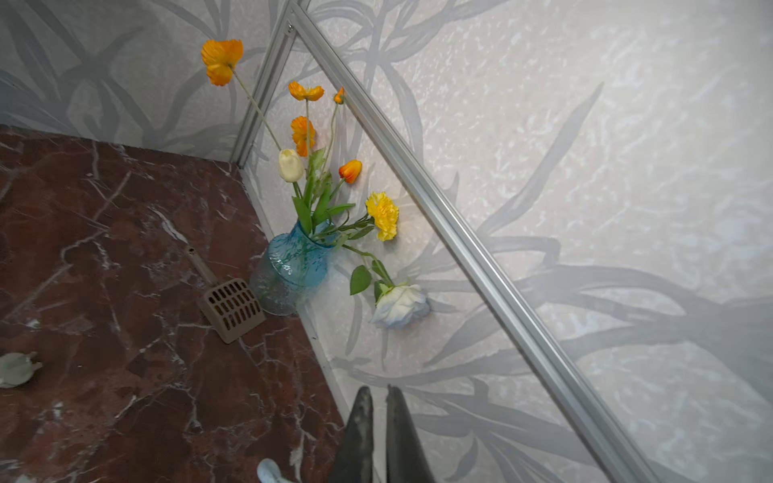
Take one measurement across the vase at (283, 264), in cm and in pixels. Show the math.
Real size ≈ 11.3 cm
Opposite edges: (264, 254), (318, 284)
Size in the image = √((318 - 264)² + (284 - 254)²) = 62 px
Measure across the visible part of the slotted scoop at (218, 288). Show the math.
Real size ≈ 19.7 cm
Opposite edges: (189, 245), (247, 331)
Size in the image = √((247 - 189)² + (331 - 245)²) = 104 px
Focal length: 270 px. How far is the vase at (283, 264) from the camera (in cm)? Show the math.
Distance from the camera = focal length · real size / size in the image = 270 · 11.3 / 62 = 49.2 cm
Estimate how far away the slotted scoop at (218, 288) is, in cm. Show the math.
Distance from the camera = focal length · real size / size in the image = 270 · 19.7 / 104 = 51.1 cm
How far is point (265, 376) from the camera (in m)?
0.481
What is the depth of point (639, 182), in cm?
27.5
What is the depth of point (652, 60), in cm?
26.5
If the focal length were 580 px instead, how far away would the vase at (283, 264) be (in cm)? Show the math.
Distance from the camera = focal length · real size / size in the image = 580 · 11.3 / 62 = 105.7 cm
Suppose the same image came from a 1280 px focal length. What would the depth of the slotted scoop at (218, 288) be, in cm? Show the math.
Distance from the camera = focal length · real size / size in the image = 1280 · 19.7 / 104 = 242.5 cm
